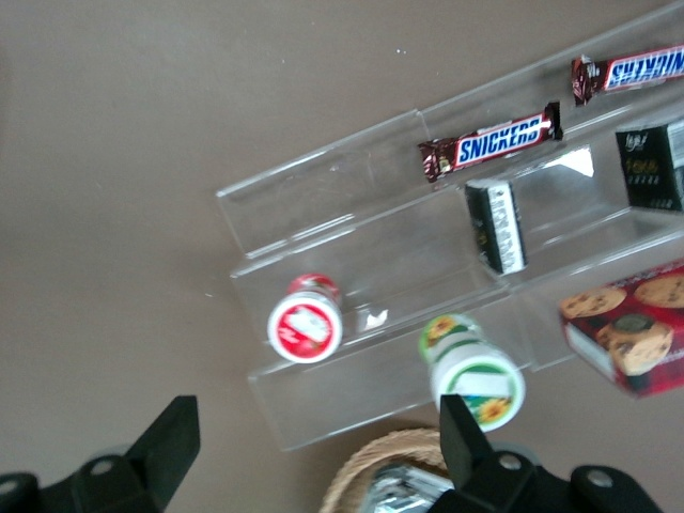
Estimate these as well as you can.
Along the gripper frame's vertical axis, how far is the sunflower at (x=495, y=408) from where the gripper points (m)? 0.058 meters down
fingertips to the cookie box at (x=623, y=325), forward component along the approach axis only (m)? 0.120 meters
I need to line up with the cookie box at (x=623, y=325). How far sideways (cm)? 19.5 centimeters right
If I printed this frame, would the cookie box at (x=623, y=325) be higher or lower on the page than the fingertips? higher
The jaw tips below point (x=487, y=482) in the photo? no
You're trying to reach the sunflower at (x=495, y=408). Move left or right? right
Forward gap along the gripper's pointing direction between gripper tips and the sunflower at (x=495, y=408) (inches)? 4.0 inches
